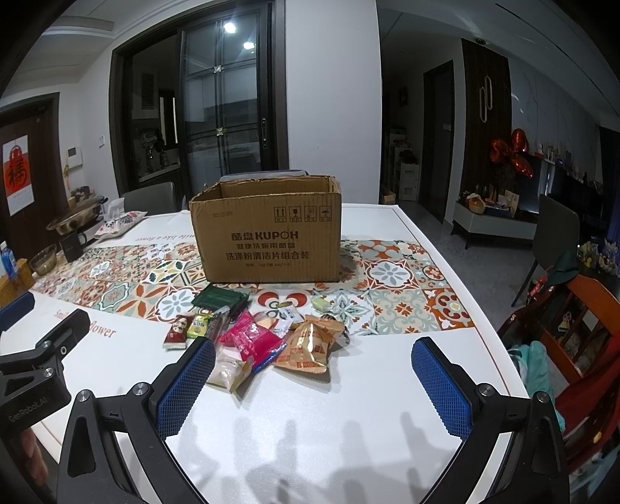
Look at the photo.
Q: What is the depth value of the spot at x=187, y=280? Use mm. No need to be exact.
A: 413 mm
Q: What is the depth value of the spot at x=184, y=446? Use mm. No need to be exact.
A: 162 mm
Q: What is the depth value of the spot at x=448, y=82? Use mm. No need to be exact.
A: 1855 mm
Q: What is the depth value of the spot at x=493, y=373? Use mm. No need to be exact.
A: 216 mm
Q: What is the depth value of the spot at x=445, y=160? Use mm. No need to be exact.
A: 2415 mm
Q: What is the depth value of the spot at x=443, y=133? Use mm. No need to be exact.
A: 2338 mm
